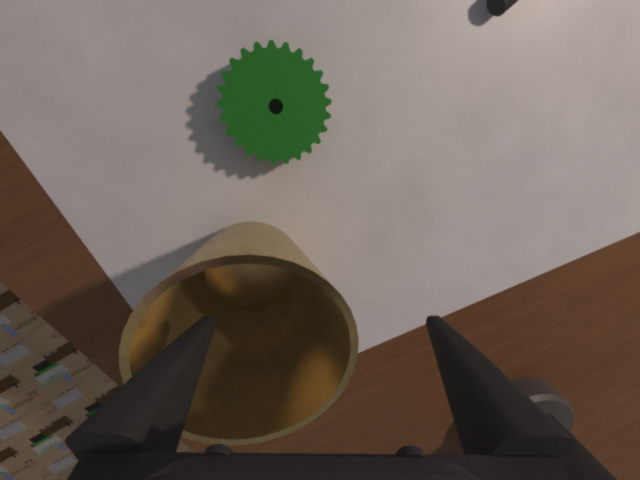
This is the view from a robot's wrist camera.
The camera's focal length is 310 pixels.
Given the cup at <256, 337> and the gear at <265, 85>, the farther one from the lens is the cup.
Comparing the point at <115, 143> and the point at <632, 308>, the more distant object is the point at <632, 308>.
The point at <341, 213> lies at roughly 17.5 centimeters from the camera.
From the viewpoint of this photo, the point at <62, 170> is 14.3 centimeters away.
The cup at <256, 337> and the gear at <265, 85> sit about 12.1 centimeters from each other.
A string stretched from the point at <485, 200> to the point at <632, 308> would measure 17.9 centimeters.
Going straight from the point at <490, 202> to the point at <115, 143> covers 20.5 centimeters.
